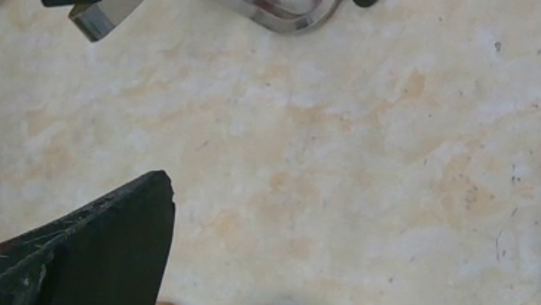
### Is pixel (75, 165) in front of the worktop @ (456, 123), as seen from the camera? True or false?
False.

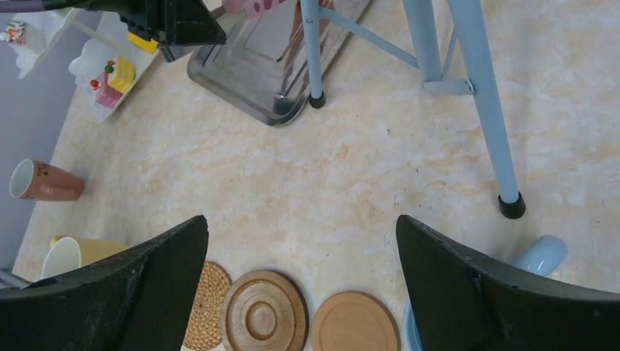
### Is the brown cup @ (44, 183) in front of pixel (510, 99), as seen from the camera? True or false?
False.

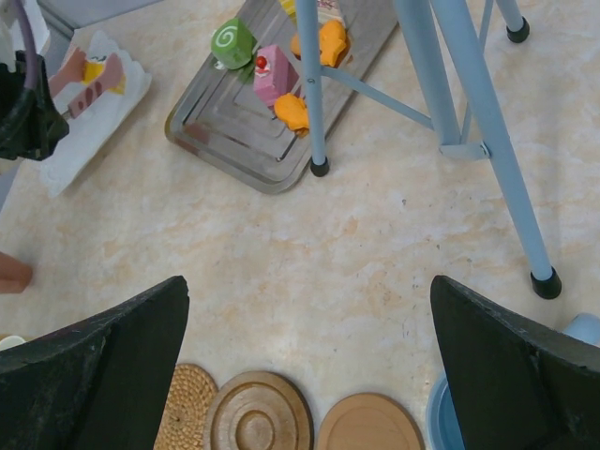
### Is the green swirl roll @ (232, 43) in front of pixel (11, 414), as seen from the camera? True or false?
False.

